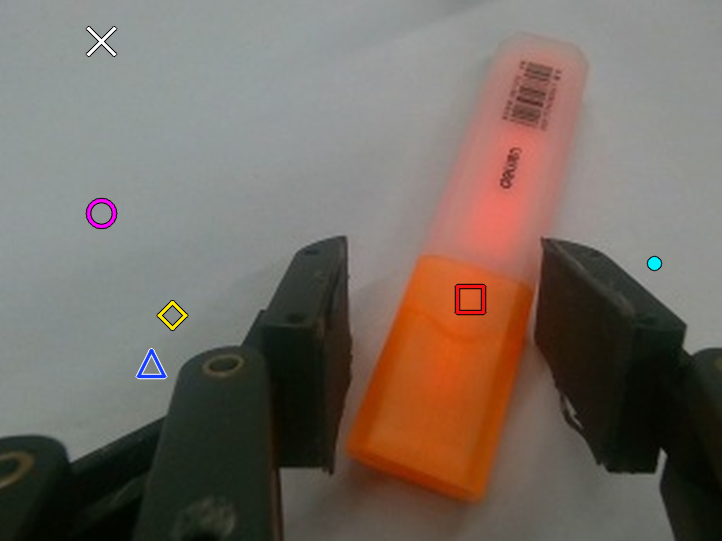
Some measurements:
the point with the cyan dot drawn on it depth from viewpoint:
11.6 centimetres.
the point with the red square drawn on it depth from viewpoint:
9.5 centimetres.
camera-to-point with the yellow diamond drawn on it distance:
11.2 centimetres.
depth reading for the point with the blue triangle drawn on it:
10.6 centimetres.
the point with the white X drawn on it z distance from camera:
15.8 centimetres.
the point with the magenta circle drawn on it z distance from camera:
12.5 centimetres.
